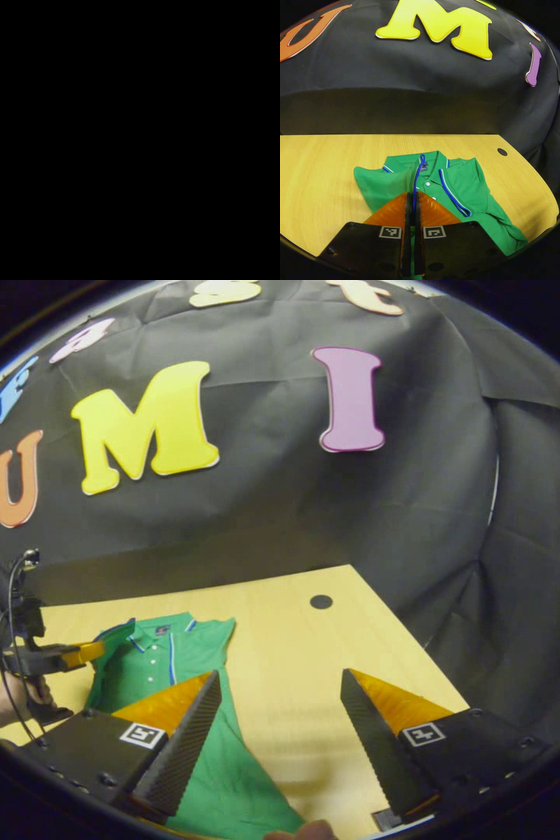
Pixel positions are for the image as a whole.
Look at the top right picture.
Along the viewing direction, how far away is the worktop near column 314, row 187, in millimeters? About 168mm
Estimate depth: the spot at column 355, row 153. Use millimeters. About 282mm
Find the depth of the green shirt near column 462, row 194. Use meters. About 0.230m
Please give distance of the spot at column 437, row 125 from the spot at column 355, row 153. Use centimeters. About 25.9cm
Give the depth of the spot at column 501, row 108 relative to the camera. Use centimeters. About 39.5cm
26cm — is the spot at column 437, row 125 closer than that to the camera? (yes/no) No
